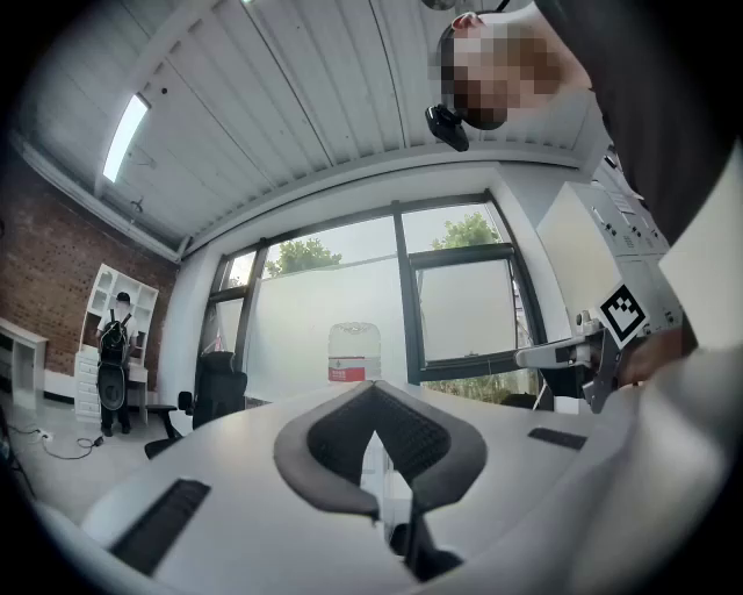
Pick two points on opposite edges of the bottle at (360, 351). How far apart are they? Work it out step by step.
Actual size ~ 22.5 cm
Edge pixels: (328, 352), (380, 351)
Size in pixels = sqrt((380 - 328)**2 + (352 - 351)**2) = 52 px
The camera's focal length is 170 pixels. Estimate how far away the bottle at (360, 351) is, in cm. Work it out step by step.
Depth = focal length * actual size / size in pixels = 170 * 22.5 / 52 = 73.6 cm
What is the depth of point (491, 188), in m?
1.294
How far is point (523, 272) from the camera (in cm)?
105.8
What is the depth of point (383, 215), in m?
1.624
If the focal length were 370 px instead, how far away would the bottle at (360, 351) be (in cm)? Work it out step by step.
Depth = focal length * actual size / size in pixels = 370 * 22.5 / 52 = 160.1 cm
